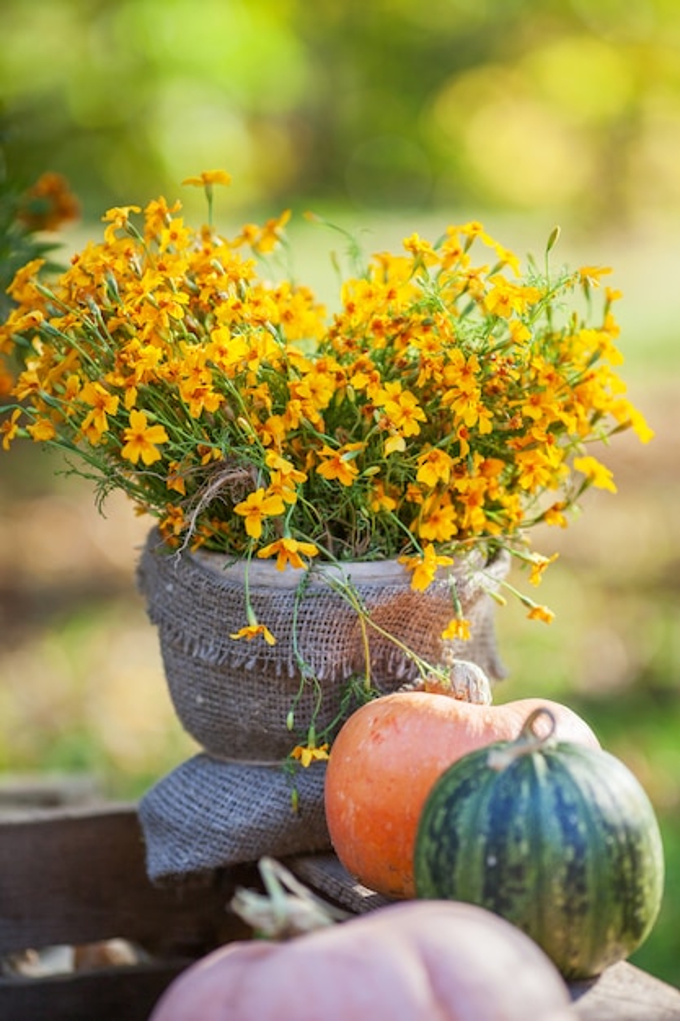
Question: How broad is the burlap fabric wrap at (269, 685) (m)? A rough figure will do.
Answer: 0.2 metres

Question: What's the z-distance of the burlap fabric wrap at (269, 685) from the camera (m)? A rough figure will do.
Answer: 1.3 metres

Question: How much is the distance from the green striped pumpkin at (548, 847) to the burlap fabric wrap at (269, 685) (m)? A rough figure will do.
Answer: 0.3 metres

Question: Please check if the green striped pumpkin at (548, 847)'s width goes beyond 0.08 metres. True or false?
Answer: true

